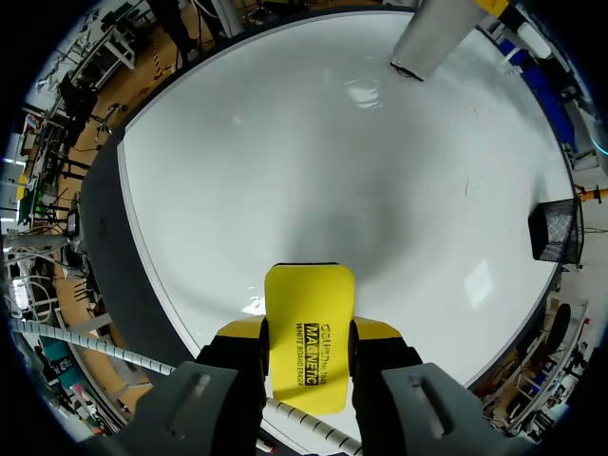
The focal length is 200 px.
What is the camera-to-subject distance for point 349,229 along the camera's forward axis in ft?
0.533

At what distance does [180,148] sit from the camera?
0.556 feet

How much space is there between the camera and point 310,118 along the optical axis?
0.540 ft

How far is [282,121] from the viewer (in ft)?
0.544

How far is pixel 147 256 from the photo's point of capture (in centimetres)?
16.9

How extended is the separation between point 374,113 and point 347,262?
0.144 metres

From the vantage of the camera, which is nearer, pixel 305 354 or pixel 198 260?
pixel 305 354

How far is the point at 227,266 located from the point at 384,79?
0.254 m

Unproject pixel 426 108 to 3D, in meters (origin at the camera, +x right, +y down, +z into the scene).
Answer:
(0.128, -0.136, 0.160)

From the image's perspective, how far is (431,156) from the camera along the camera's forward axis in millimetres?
160

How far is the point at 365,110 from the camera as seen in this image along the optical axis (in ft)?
0.534

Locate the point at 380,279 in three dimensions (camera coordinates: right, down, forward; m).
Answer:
(0.061, 0.040, 0.161)

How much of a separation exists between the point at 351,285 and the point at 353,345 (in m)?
0.033

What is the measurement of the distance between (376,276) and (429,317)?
0.253 ft

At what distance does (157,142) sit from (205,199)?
0.382 ft

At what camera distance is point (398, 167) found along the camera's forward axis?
6.35 inches

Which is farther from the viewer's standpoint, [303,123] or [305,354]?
[303,123]

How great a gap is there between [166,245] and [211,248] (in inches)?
2.28

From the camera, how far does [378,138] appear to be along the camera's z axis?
162mm

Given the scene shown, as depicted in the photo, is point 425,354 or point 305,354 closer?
point 305,354

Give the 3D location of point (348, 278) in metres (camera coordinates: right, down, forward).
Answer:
(0.021, 0.025, 0.104)
